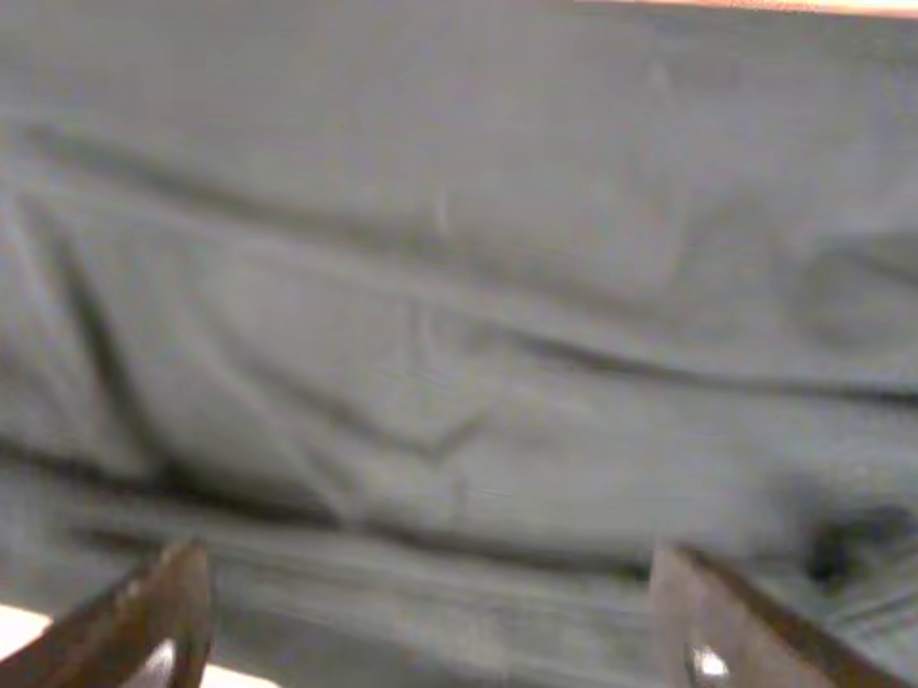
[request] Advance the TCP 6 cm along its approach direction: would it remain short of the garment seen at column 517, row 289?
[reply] yes
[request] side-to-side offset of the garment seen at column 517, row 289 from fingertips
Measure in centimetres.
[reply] right: 2.4
